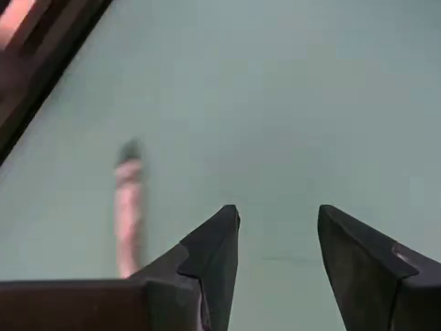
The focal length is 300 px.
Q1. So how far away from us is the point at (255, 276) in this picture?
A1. about 17.1 cm

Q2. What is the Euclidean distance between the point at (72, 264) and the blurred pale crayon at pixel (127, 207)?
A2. about 4.9 cm

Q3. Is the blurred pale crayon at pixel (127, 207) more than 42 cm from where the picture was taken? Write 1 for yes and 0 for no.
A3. 0

